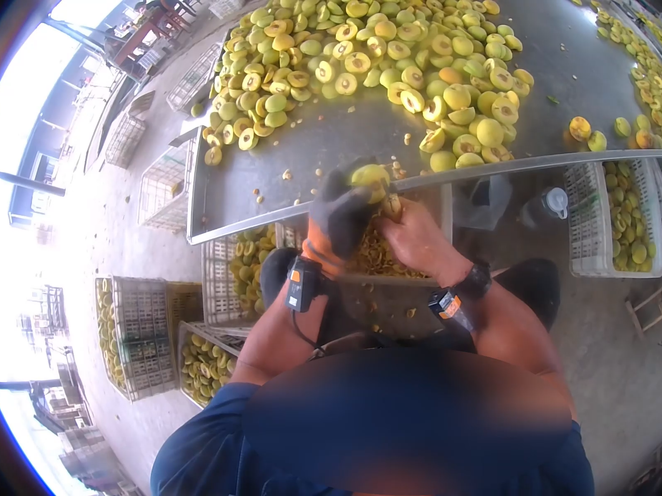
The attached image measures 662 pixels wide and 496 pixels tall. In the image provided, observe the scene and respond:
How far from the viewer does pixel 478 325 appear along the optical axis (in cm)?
28.1

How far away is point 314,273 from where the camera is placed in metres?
0.328

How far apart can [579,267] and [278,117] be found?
1.141 meters

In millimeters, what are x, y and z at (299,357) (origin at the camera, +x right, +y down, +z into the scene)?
(-52, 171, 373)

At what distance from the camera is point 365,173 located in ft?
1.109

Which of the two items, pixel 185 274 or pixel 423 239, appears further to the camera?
pixel 185 274

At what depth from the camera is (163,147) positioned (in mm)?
1548

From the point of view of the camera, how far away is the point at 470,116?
0.411 metres

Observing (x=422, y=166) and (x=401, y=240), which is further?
(x=422, y=166)

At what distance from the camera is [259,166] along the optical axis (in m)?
0.642

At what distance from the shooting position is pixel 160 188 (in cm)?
126.4

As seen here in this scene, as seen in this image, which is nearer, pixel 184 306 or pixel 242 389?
pixel 242 389

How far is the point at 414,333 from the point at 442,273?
0.616 meters

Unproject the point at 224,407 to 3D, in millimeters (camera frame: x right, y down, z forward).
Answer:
(-125, 180, 231)

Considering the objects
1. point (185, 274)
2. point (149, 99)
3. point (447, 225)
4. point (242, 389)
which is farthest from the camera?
point (149, 99)

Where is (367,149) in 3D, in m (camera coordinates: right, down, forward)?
(0.077, -0.218, 0.535)

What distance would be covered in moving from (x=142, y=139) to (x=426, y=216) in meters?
2.733

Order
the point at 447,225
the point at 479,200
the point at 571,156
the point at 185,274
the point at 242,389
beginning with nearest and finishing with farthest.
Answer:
the point at 242,389
the point at 571,156
the point at 447,225
the point at 479,200
the point at 185,274

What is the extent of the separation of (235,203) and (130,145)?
2.335 m

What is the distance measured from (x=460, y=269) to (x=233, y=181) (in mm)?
613

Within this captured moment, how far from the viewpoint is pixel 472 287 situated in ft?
0.931

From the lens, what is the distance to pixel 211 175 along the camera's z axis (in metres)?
0.707

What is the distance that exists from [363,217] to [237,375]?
0.307m
